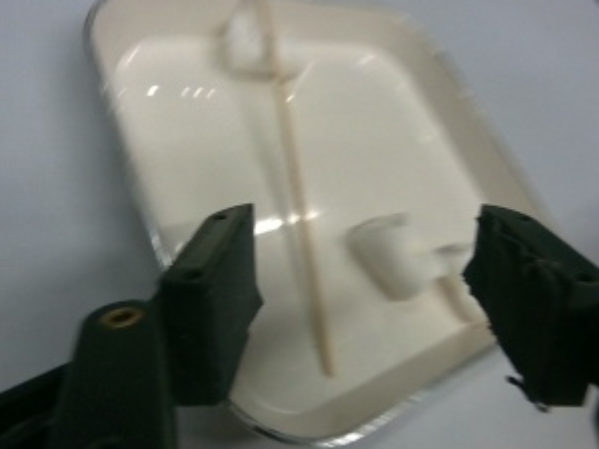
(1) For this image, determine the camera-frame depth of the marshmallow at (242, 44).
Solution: approximately 175 mm
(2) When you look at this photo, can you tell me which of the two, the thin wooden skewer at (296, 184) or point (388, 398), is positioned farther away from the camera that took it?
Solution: the thin wooden skewer at (296, 184)
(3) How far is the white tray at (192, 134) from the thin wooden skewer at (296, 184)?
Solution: approximately 39 mm
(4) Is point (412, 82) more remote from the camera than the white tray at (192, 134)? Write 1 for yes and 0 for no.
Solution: 1
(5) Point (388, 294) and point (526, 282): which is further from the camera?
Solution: point (388, 294)
